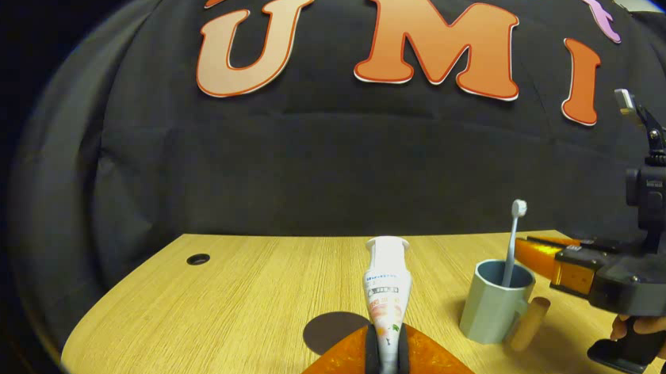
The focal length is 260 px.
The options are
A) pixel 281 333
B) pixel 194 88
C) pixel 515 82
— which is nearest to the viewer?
pixel 281 333

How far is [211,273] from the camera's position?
442mm

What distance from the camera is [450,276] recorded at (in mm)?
401

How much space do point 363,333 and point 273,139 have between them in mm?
513

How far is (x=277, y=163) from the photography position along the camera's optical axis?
57.3 centimetres

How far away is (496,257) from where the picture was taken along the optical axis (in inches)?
17.74

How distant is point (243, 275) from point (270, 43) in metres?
0.56

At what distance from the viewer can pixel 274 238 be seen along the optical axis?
62.0 centimetres

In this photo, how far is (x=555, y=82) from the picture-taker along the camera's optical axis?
412 mm

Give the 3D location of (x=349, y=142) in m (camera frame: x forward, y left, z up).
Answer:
(0.543, -0.032, 0.111)

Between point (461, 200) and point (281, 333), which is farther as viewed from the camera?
point (461, 200)

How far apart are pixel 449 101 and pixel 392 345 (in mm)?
544

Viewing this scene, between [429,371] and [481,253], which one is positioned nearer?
[429,371]

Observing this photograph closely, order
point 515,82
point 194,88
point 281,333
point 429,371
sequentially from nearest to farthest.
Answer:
point 429,371
point 281,333
point 515,82
point 194,88

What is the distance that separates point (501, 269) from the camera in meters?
0.24

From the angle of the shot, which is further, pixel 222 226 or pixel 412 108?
pixel 222 226

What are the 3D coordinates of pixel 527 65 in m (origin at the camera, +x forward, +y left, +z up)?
(0.417, -0.437, 0.371)

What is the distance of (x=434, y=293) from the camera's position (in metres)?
0.35

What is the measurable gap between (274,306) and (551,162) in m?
0.74

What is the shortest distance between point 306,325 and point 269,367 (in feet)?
0.31

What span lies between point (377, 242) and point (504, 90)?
1.816 feet

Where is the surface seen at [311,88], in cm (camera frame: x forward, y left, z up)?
(51.4, 5.5, 24.3)

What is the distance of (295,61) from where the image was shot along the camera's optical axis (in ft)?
1.63
